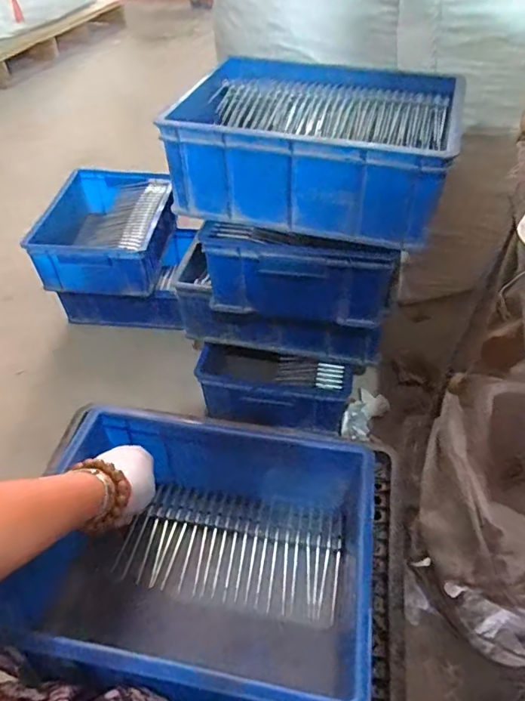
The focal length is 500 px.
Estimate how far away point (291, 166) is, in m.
0.707
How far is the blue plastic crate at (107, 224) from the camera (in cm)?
119.8
